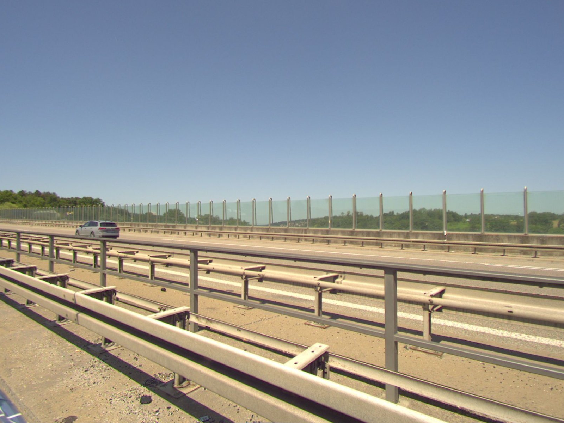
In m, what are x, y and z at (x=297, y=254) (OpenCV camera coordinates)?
(0.76, 2.14, 18.16)

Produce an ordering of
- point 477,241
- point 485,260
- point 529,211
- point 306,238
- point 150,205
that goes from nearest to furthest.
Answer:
point 485,260 → point 529,211 → point 477,241 → point 306,238 → point 150,205

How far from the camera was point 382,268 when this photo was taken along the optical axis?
494 inches

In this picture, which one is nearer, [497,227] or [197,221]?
[497,227]

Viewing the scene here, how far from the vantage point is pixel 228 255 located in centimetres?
1622

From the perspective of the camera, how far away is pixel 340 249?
78.7 feet

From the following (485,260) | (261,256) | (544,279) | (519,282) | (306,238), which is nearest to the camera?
(519,282)

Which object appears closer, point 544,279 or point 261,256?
point 544,279

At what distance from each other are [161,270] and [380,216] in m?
17.7

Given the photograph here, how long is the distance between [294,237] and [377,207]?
664cm

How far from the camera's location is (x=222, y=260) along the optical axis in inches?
538

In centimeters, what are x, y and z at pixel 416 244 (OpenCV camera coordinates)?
(801, 189, 2149)

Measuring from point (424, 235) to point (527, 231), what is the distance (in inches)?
203

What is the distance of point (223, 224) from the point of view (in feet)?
112

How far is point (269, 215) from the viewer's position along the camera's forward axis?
3046 centimetres

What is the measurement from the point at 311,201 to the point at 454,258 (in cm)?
1186

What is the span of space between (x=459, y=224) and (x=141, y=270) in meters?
18.6

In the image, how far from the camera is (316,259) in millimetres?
15181

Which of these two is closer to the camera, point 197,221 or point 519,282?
point 519,282

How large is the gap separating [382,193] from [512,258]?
8.44 m

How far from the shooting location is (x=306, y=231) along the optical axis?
2784 centimetres

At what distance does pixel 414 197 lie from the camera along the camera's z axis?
76.4ft

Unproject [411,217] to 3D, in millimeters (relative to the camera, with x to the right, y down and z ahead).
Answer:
(8224, 391, 22843)
